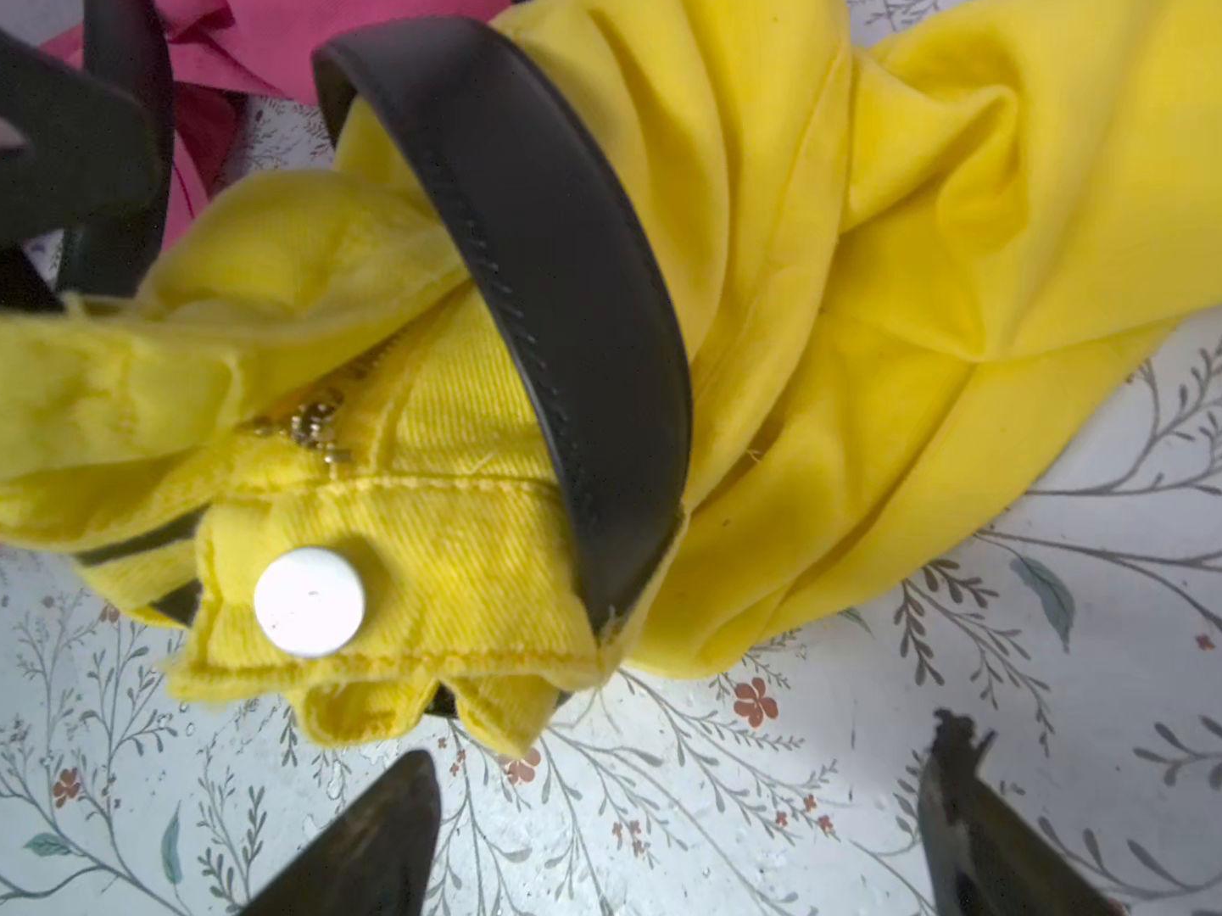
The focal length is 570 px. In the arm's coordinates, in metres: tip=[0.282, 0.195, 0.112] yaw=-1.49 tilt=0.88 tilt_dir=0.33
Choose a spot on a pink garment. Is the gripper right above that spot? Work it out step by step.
Pink garment: at (249, 20)
Where the gripper would land: (772, 751)
Gap right in the image ≈ -0.250 m
Gap up in the image ≈ 0.327 m
Image right, in the arm's axes = (cos(yaw), sin(yaw)) = (cos(-1.49), sin(-1.49)) = (0.081, -0.997)
Image up, in the arm's axes = (-sin(yaw), cos(yaw)) = (0.997, 0.081)
Move = gap right × image right + gap up × image up = -0.250 × (0.081, -0.997) + 0.327 × (0.997, 0.081) = (0.306, 0.276) m
Target = tip + move = (0.282, 0.195) + (0.306, 0.276) = (0.588, 0.471) m
Length of the move = √(0.306² + 0.276²) = 0.412 m
Lined up (within 0.02 m)? 0.412 ≥ 0.02, so no
